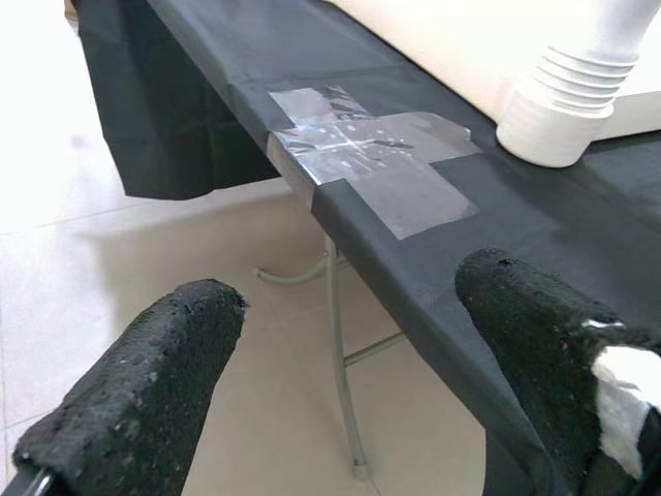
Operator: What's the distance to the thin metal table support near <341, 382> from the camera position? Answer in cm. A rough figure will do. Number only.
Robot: 83
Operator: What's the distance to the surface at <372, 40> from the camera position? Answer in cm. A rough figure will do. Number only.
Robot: 38
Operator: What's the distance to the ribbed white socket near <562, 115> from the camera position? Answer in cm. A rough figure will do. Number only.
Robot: 24
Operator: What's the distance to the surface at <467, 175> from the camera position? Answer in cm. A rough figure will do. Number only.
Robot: 25
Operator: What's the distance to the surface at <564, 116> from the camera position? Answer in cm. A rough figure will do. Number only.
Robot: 24
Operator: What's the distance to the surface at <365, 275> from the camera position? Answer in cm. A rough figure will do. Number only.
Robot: 20
